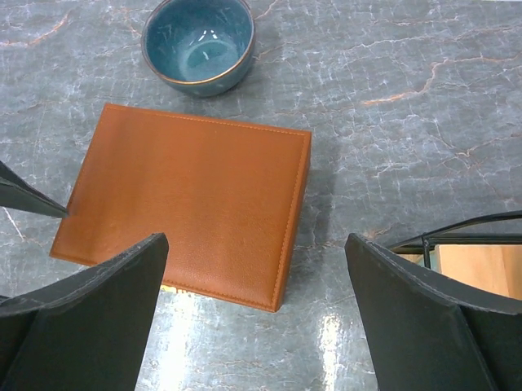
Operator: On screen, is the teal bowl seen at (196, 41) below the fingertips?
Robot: no
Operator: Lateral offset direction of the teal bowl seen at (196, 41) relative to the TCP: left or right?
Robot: left
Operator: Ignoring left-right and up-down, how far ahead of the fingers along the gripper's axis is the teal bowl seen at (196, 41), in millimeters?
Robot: 370
